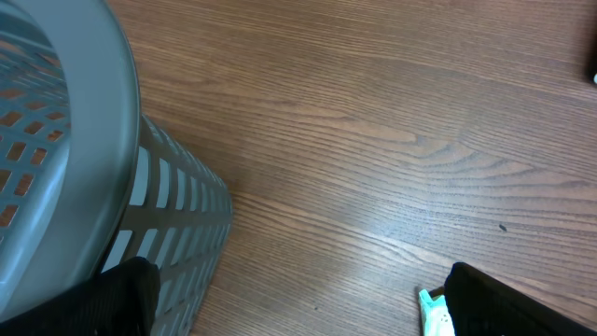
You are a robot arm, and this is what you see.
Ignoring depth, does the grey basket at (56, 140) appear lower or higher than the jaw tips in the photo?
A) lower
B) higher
B)
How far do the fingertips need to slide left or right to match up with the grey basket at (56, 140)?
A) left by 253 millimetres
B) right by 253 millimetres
A)
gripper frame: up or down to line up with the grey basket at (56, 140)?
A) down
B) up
A)
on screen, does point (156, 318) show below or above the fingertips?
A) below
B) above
A)
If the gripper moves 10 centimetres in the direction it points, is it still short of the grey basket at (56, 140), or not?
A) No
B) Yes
B)
